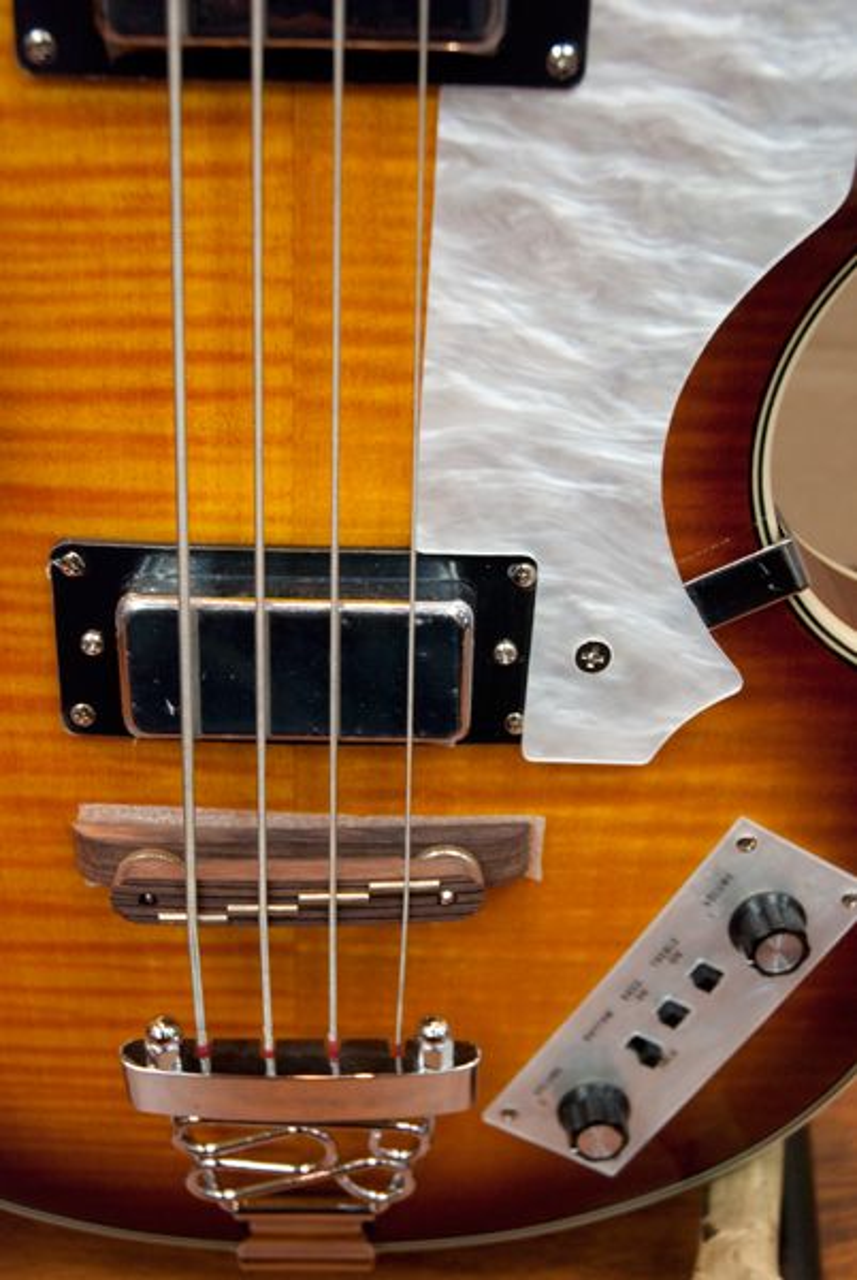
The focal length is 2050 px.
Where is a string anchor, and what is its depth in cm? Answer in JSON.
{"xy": [301, 1131], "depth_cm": 40.7}
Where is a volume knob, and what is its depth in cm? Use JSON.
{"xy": [770, 933], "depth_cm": 39.5}
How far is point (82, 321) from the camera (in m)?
0.345
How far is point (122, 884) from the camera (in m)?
0.384
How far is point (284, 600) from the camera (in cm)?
36.2
